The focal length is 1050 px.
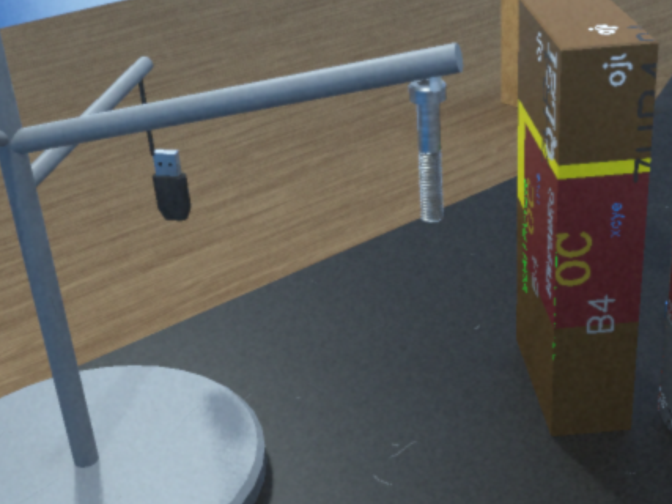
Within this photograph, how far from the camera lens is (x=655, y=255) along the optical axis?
2.043 feet

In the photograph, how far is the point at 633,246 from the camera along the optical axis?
0.432 m

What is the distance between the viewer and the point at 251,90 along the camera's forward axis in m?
0.356

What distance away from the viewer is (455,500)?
44.2cm

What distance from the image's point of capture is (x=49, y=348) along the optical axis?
433 millimetres

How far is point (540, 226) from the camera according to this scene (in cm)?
46.0

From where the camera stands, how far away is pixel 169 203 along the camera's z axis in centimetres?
52.0

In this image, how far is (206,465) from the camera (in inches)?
17.90

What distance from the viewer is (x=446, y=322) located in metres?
0.573

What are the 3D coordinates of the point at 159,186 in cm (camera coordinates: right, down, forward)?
(-8.6, -3.2, 51.6)
